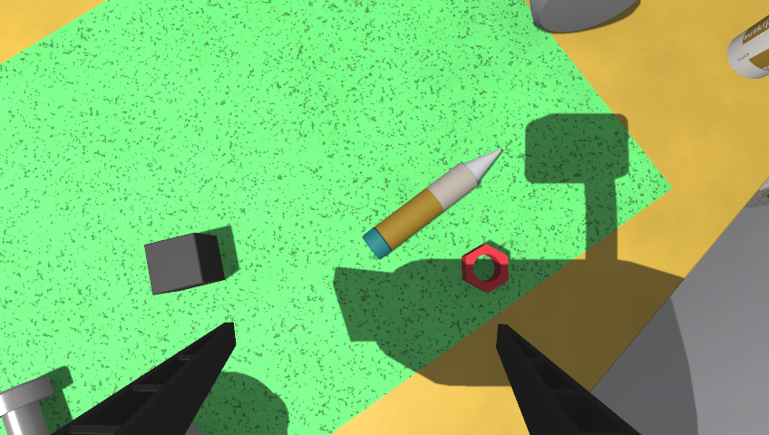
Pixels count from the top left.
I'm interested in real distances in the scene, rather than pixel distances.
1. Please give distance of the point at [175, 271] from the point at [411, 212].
approximately 14 cm
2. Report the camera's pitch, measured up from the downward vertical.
approximately 7°
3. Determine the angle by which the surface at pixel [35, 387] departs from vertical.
approximately 10°
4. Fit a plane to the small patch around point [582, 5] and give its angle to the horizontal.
approximately 90°
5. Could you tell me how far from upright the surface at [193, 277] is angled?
approximately 90°
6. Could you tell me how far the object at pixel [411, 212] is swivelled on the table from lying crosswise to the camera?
approximately 37°
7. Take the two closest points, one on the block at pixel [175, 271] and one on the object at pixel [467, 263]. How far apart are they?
approximately 15 cm
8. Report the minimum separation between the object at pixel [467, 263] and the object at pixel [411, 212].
approximately 3 cm
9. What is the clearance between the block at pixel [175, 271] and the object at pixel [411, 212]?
approximately 9 cm
